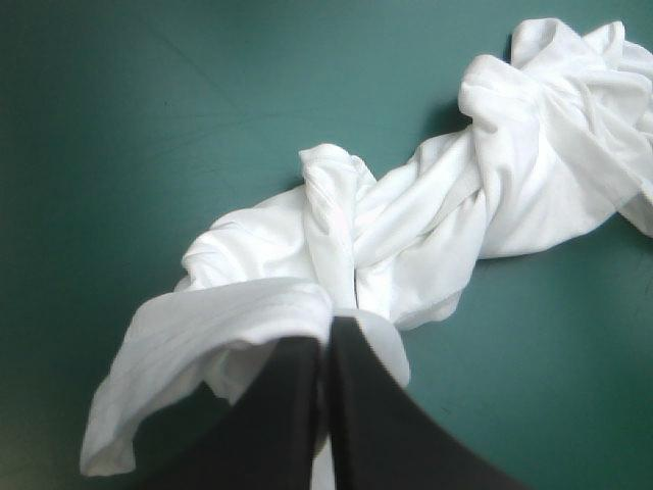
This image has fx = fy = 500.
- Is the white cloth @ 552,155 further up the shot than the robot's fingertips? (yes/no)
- Yes.
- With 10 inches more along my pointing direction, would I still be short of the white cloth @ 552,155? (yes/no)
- No.
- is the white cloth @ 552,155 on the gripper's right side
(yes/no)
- Yes.
